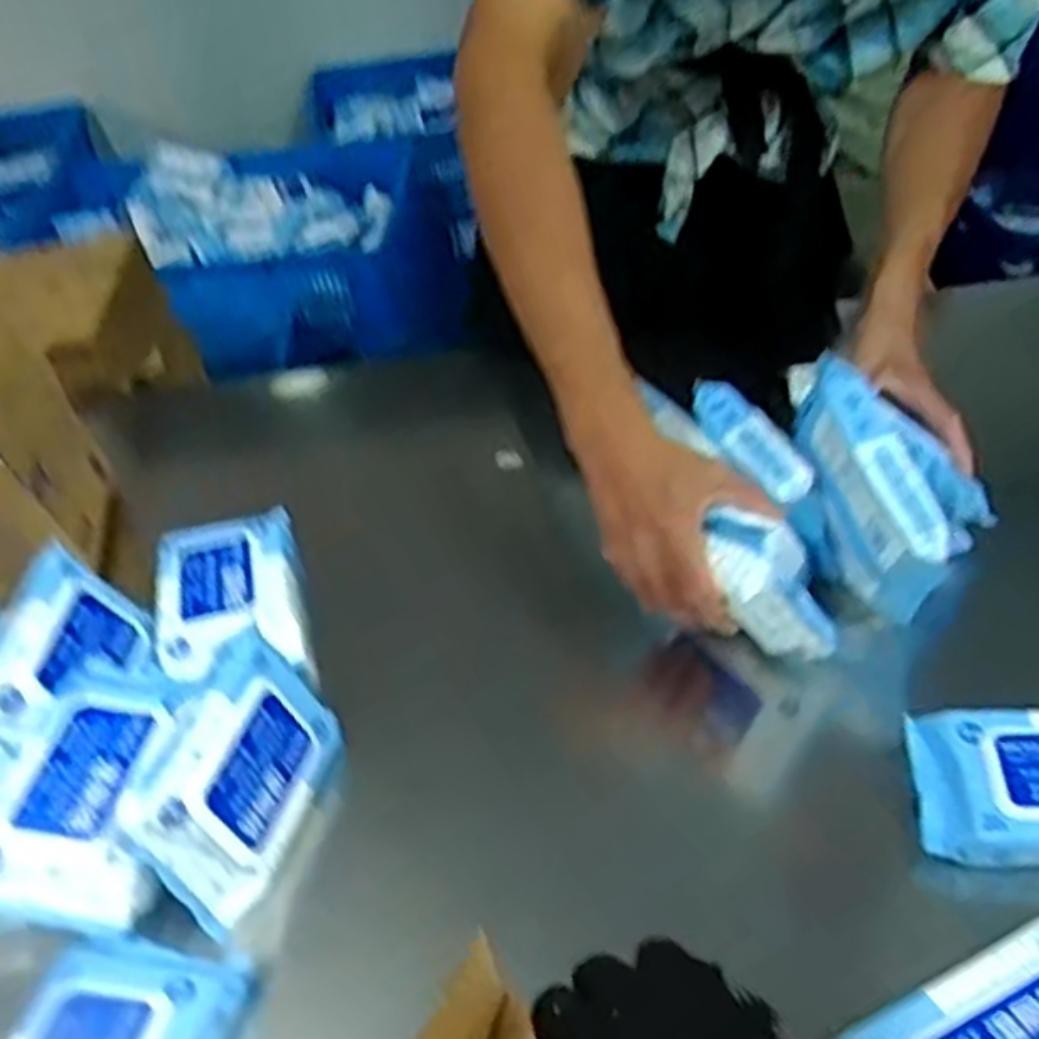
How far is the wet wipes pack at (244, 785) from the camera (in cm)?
67.9
